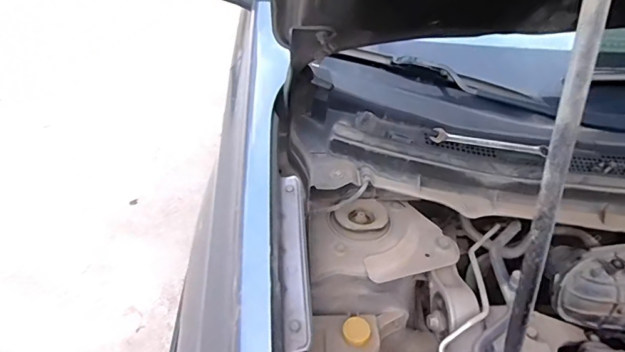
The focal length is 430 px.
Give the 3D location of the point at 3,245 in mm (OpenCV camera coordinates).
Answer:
(-1035, 232, 1439)

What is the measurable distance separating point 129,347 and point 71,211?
629mm

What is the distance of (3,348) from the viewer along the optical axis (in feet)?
3.901

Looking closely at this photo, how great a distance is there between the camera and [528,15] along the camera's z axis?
0.428 meters

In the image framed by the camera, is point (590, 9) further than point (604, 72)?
No

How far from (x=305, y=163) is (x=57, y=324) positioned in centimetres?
109.8

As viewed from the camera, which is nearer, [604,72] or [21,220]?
[604,72]

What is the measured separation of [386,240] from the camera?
643 millimetres

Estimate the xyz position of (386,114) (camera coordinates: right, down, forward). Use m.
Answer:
(0.108, -0.091, 0.631)

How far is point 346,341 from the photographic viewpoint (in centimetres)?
55.8

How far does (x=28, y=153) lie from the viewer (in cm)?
188.4

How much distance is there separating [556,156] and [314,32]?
39.7 cm

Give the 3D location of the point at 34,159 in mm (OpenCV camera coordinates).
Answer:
(-1188, -71, 1837)

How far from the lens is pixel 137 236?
63.42 inches

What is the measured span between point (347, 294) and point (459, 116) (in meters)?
0.343

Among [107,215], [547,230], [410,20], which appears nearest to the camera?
[547,230]

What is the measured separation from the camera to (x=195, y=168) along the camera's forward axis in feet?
6.258

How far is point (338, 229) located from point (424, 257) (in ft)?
0.436

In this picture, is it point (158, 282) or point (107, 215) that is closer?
point (158, 282)

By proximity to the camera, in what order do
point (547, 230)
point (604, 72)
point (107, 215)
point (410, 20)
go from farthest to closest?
point (107, 215) → point (604, 72) → point (410, 20) → point (547, 230)

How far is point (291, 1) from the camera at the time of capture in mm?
474

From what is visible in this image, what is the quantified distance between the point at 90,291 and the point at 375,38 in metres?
1.307

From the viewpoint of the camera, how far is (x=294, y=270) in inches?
19.16
